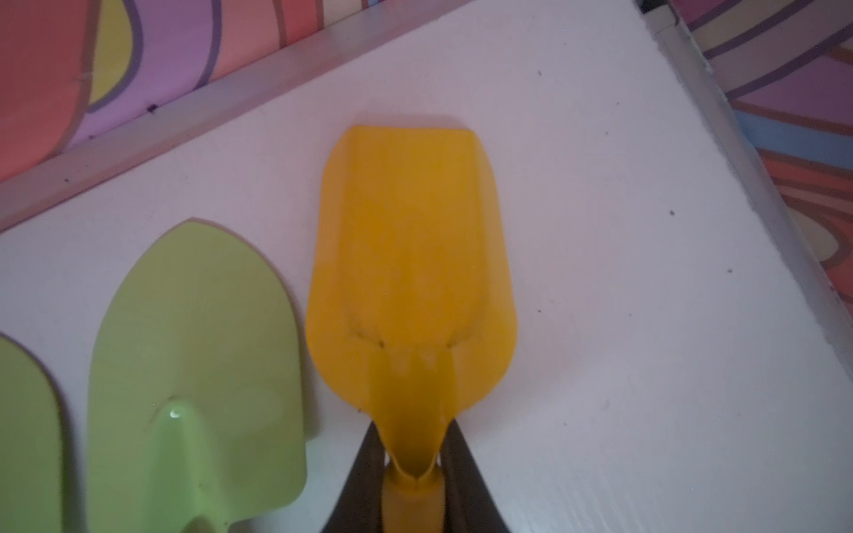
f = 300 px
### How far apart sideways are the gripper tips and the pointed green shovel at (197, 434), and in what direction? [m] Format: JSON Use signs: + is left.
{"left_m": 0.068}

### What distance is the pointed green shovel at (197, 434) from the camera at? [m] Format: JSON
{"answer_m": 0.094}

